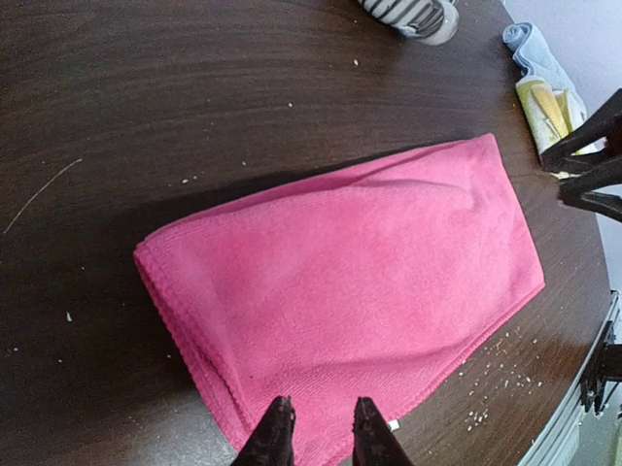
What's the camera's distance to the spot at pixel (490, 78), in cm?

34 cm.

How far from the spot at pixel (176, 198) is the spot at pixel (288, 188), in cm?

6 cm.

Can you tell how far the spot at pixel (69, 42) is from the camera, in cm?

13 cm.

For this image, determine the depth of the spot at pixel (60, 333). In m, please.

0.11 m.

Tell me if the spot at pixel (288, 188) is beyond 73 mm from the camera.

Yes.

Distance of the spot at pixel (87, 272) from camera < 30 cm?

Yes.

